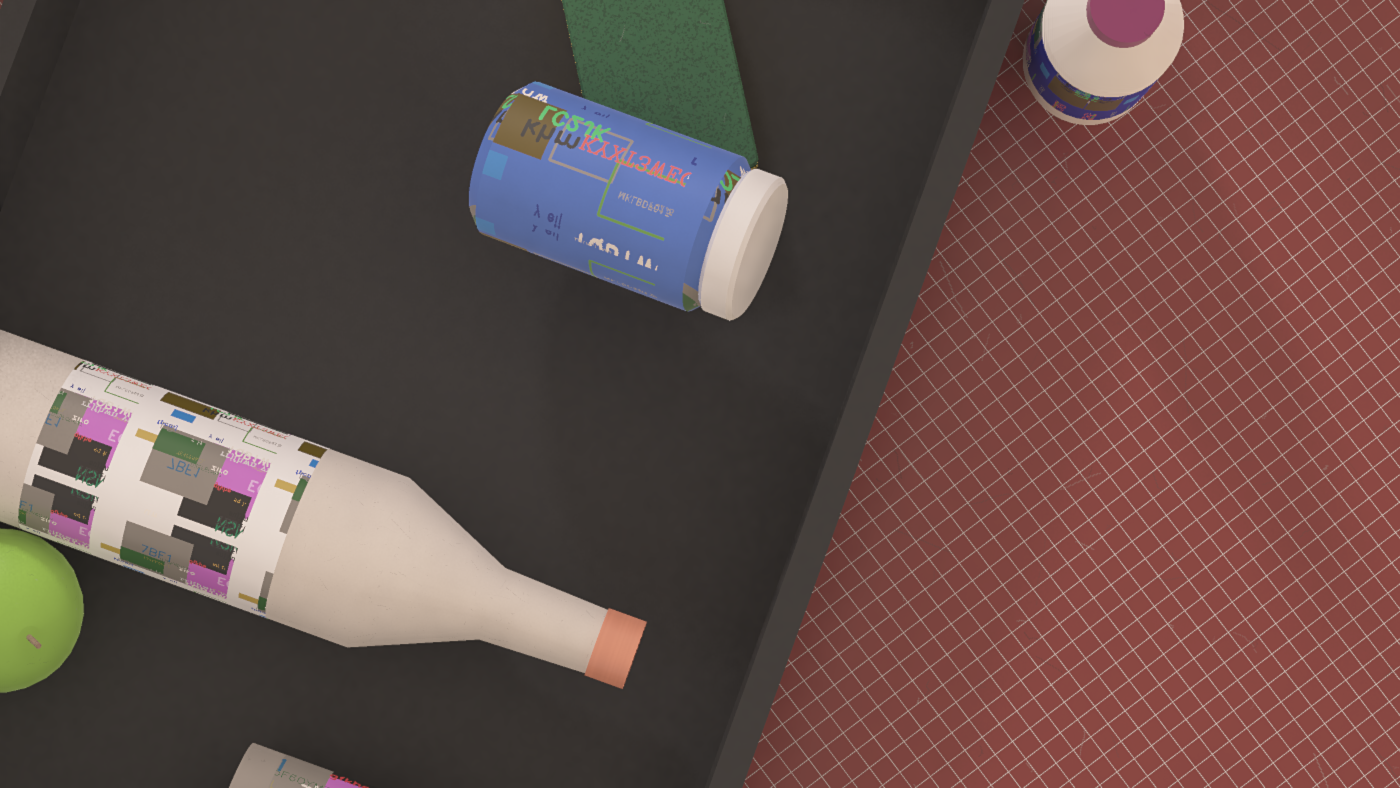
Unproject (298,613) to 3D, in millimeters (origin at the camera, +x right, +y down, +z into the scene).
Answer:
(-167, 91, 1368)

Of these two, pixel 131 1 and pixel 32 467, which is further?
pixel 131 1

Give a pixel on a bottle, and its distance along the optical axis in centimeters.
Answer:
(267, 520), 135.5 centimeters

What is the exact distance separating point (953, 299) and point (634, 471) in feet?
0.520

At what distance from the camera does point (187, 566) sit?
53.76 inches

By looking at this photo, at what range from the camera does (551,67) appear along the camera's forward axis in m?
1.444

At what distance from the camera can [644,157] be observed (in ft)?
4.396

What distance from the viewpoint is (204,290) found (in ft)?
4.715

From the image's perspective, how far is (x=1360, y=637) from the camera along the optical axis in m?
1.432

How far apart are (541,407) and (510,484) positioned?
0.118 feet

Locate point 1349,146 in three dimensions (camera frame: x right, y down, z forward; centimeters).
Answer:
(28.5, -10.9, 144.6)

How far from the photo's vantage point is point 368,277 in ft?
4.717

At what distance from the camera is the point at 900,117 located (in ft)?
4.735

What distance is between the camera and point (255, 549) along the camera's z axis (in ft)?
4.447

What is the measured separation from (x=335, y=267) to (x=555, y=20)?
145 millimetres

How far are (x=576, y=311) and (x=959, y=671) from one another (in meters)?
0.229
